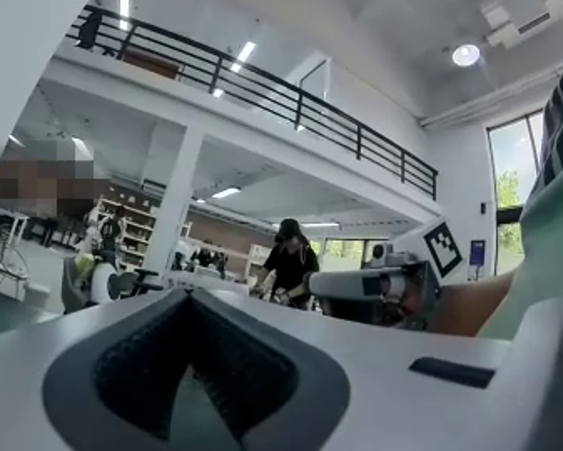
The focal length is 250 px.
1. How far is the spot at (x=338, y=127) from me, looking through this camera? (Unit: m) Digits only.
4.092
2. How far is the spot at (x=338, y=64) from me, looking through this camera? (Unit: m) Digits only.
4.309
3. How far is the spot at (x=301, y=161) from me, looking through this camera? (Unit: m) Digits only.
3.332
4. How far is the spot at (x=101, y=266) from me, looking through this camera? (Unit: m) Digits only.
1.295
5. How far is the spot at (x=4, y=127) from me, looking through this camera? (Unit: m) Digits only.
0.418
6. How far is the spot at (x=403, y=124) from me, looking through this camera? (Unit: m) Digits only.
5.299
